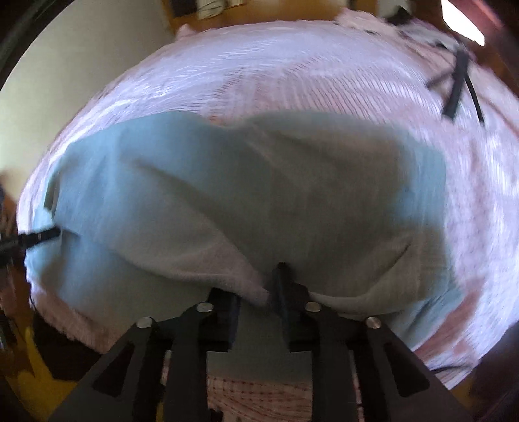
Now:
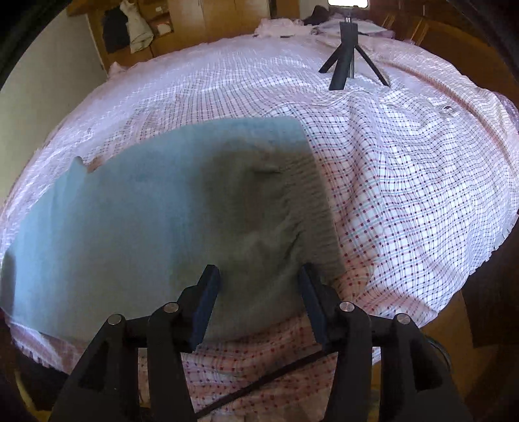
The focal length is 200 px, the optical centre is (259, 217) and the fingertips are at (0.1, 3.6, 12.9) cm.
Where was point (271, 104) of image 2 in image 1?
[406, 119]
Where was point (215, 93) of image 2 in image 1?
[333, 81]
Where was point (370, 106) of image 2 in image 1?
[485, 153]
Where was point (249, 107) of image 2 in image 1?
[382, 115]
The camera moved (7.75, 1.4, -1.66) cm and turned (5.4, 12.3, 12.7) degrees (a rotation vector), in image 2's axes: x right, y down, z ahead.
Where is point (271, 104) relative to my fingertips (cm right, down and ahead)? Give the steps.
Match in image 1: (406, 119)
Lens distortion: too large to triangulate
Depth: about 19.3 cm
Right of the camera: about 1.3 cm
Down from the camera: about -12.3 cm
From the fingertips = (right, down, depth) - fingertips = (1.3, -12.3, 19.3) - (0.1, 3.6, 12.9) = (1.2, -15.9, 6.4) cm
If I closed now, would that point be between the fingertips? no
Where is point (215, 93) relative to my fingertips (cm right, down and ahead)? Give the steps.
Match in image 1: (333, 81)
Lens distortion: too large to triangulate
Depth: about 24.8 cm
Right of the camera: about -6.4 cm
Down from the camera: about -18.2 cm
From the fingertips = (right, down, depth) - fingertips = (-6.4, -18.2, 24.8) - (0.1, 3.6, 12.9) = (-6.5, -21.8, 11.9) cm
If I closed now, would that point be between the fingertips? no
